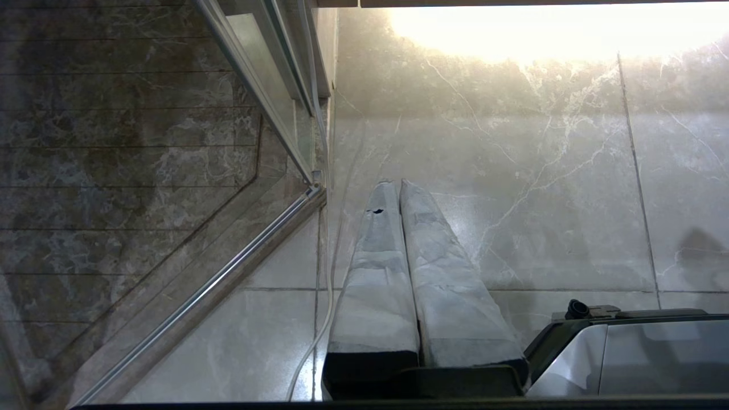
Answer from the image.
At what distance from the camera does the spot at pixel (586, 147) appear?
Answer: about 0.690 m
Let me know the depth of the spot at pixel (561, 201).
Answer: about 0.669 m
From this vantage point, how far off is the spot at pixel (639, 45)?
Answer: about 0.735 m
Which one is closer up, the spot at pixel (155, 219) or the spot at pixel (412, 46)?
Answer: the spot at pixel (155, 219)
